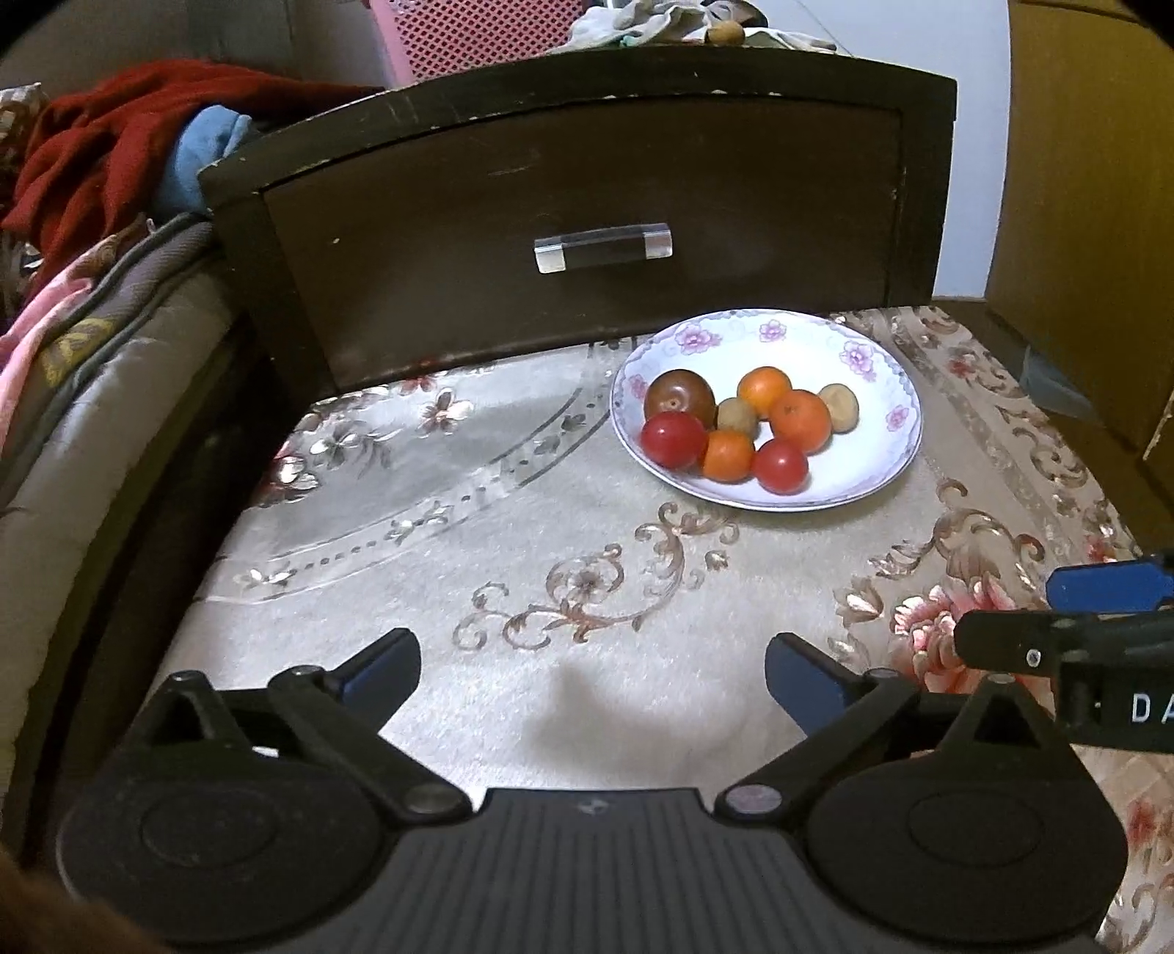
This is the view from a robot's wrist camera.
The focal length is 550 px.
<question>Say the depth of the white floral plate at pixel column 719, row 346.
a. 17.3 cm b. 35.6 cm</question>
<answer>b. 35.6 cm</answer>
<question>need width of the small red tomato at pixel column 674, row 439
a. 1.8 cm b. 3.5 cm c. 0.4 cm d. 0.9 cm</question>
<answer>b. 3.5 cm</answer>
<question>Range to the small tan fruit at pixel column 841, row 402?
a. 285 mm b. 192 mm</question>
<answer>a. 285 mm</answer>
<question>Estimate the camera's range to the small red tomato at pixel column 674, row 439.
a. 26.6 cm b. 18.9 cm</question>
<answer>a. 26.6 cm</answer>
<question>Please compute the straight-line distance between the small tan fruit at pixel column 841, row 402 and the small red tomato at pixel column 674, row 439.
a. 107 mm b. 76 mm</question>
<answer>a. 107 mm</answer>
